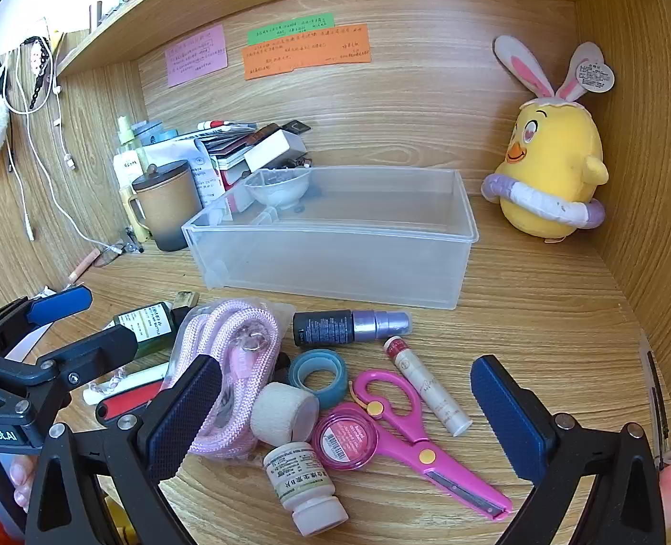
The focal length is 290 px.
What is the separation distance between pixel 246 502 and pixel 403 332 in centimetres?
16.3

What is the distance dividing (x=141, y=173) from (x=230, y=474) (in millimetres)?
427

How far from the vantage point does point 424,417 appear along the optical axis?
0.17 metres

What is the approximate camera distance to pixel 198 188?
41.8cm

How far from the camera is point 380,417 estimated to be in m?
0.17

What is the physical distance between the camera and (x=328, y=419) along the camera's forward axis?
156mm

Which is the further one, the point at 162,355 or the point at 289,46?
the point at 289,46

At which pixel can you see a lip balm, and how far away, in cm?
(428, 384), 17.0 cm

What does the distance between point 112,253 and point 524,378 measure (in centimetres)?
59.8

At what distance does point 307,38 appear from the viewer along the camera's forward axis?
0.34 meters

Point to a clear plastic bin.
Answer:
(337, 251)

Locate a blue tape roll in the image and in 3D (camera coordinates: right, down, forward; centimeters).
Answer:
(318, 375), at (-1.3, 7.4, 20.4)

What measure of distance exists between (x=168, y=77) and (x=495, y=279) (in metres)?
0.64

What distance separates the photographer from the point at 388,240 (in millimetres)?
210

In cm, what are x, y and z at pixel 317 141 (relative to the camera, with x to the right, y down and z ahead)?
(-3.1, -21.3, 44.6)

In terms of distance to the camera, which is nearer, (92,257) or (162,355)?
(162,355)

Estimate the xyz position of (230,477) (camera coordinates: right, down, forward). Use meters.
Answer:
(-0.066, 0.126, 0.141)

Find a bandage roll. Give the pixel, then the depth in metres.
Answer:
(282, 413), 0.141 metres

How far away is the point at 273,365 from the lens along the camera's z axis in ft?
0.60

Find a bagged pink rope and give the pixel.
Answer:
[227,365]

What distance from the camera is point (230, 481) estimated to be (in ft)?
0.46

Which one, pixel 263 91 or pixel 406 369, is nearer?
pixel 406 369

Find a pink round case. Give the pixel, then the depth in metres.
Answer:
(347, 439), 0.143 metres
